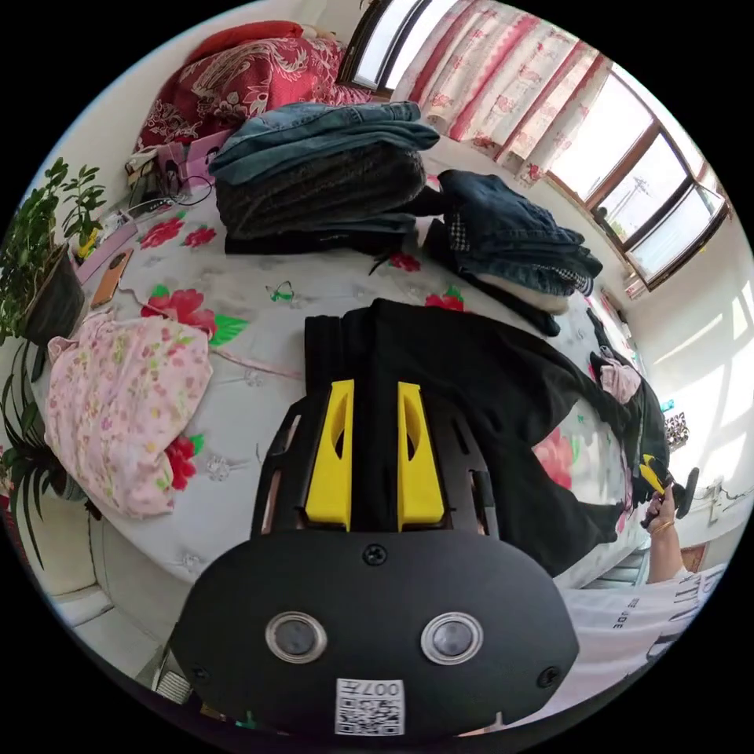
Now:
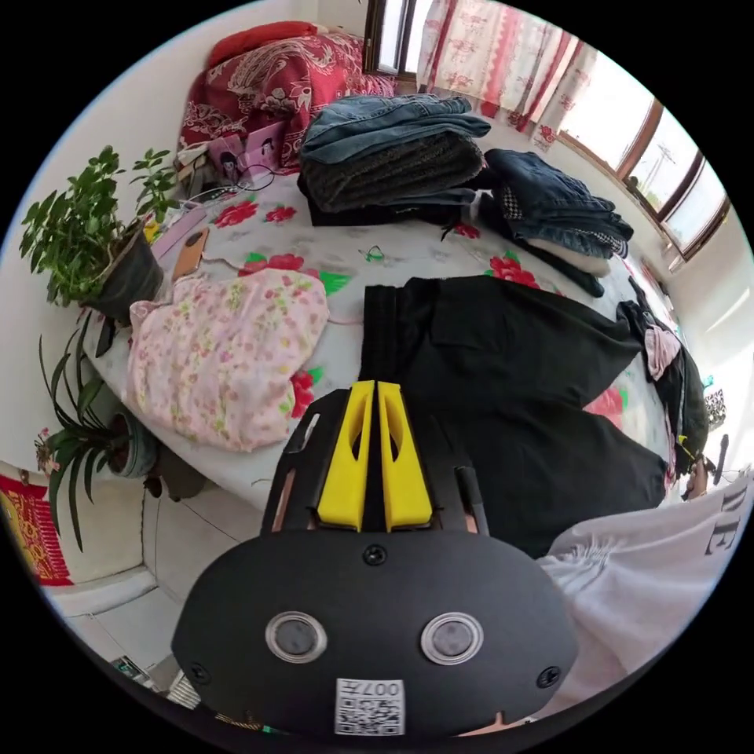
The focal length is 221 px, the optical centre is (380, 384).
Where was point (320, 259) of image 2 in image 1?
[221, 298]
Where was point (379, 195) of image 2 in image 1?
[297, 219]
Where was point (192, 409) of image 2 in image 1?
[88, 471]
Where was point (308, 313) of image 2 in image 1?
[182, 376]
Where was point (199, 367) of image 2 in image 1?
[89, 428]
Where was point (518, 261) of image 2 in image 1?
[462, 299]
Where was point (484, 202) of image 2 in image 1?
[433, 229]
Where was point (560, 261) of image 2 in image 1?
[512, 298]
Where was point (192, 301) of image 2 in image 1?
[90, 349]
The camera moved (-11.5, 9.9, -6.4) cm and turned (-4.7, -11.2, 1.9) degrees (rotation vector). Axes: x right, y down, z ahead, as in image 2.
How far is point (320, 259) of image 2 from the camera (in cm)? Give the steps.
Match in image 1: (221, 298)
Lens distortion: too large to triangulate
Depth ≈ 48.0 cm
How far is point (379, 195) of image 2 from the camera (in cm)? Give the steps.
Match in image 1: (297, 219)
Lens distortion: too large to triangulate
Depth ≈ 44.7 cm
